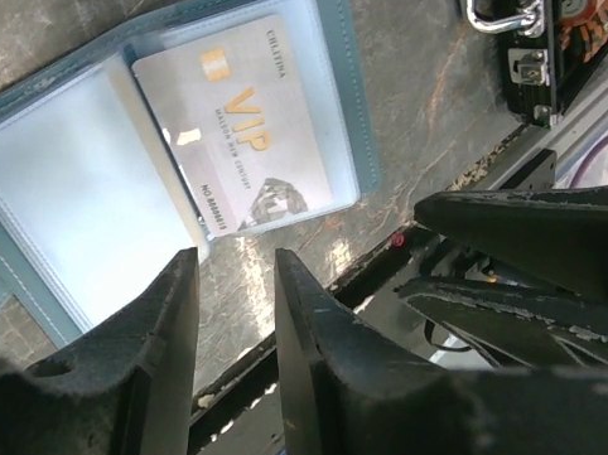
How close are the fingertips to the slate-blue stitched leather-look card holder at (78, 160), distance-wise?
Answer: Something like 7.0 centimetres.
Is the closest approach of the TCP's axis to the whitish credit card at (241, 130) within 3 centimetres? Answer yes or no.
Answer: yes
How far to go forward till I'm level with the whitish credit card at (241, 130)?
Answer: About 7.1 centimetres along the axis.
